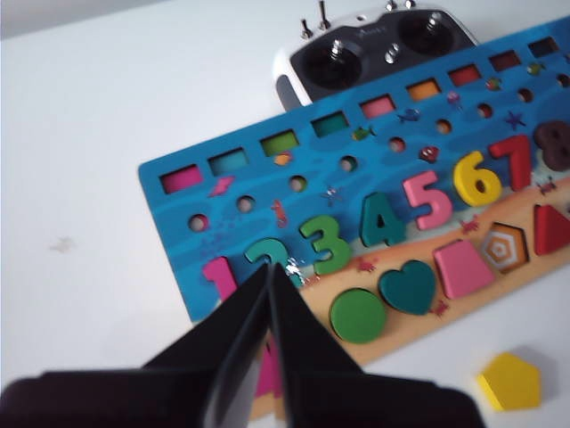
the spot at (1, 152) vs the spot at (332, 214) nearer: spot at (332, 214)
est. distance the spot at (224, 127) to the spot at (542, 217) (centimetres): 24.2
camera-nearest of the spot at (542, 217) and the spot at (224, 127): spot at (542, 217)
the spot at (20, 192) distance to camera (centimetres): 30.1
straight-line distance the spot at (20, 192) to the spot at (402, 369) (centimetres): 29.6
